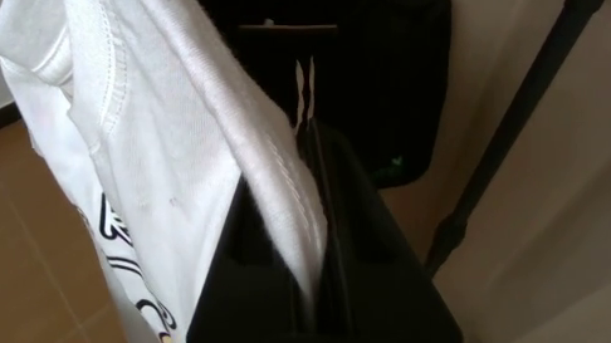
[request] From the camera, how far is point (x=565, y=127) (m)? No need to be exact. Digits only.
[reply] 0.63
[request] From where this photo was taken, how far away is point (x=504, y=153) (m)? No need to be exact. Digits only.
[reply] 0.47
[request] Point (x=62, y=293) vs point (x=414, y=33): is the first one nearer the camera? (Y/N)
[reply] N
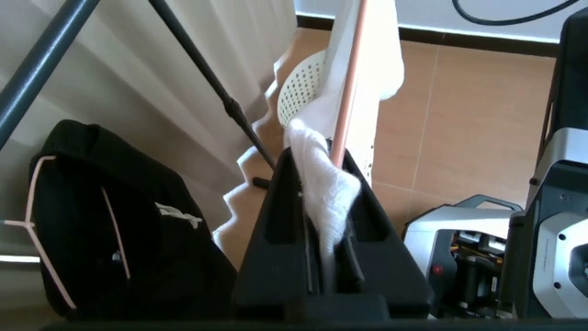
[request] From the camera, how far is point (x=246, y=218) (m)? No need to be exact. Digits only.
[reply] 1.39
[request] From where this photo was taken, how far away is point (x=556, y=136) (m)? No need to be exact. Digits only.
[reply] 0.41
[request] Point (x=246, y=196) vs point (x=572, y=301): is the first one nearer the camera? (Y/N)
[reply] N
